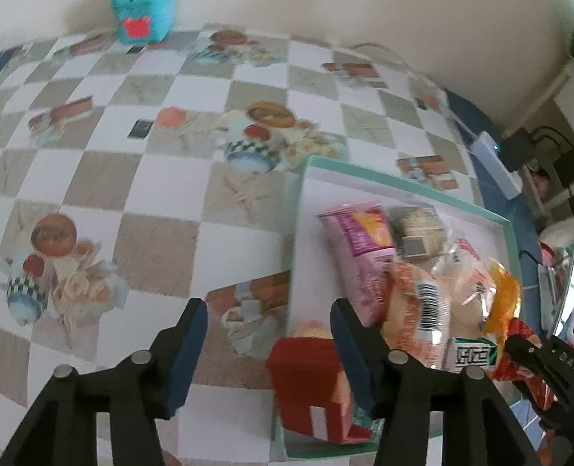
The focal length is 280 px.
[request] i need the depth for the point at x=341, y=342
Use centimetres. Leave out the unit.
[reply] 9.7
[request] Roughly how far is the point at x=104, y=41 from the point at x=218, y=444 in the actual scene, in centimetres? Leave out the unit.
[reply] 52.1
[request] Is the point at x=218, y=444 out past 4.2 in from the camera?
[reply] yes
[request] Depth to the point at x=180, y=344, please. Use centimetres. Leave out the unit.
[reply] 7.9
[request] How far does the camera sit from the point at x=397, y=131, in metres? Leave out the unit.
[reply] 0.318
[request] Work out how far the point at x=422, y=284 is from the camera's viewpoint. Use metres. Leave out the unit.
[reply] 0.161
